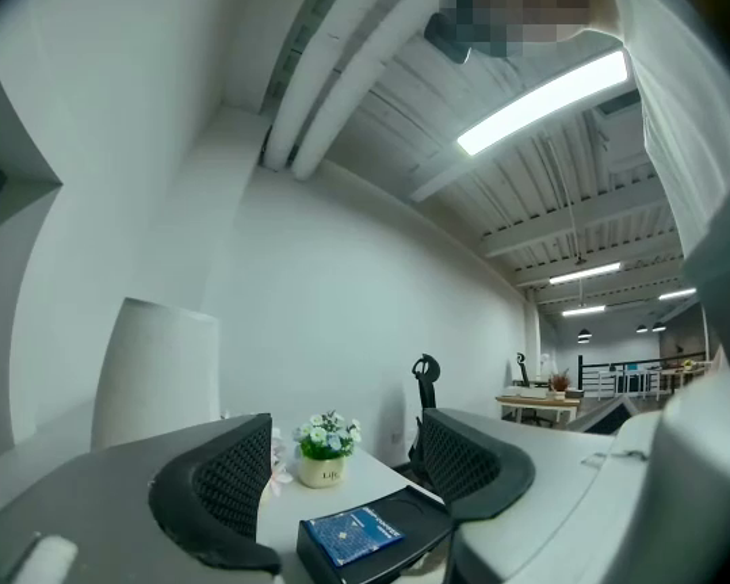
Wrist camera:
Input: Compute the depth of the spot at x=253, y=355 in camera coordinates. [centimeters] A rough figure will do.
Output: 103cm
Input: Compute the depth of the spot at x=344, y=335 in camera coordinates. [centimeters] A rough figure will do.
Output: 140cm
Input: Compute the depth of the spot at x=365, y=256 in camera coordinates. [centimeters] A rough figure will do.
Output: 164cm
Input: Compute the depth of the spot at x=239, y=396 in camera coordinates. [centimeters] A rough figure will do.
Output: 93cm
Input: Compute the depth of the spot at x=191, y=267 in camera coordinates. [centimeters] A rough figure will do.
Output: 75cm
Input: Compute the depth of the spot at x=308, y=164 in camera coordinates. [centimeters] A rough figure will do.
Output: 131cm
